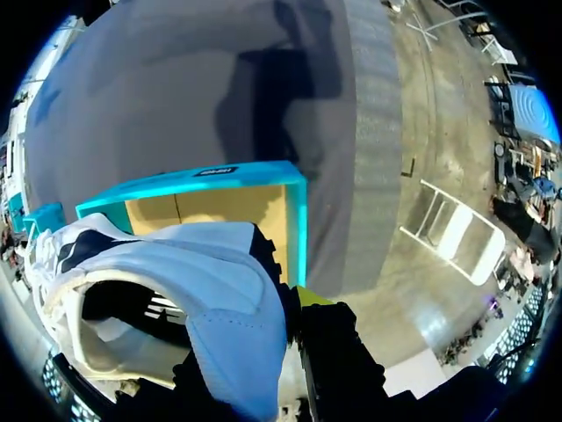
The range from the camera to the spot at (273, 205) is 13.0 in.
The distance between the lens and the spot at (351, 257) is 15.2 in.
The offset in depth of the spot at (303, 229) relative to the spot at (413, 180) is -35.2 in.
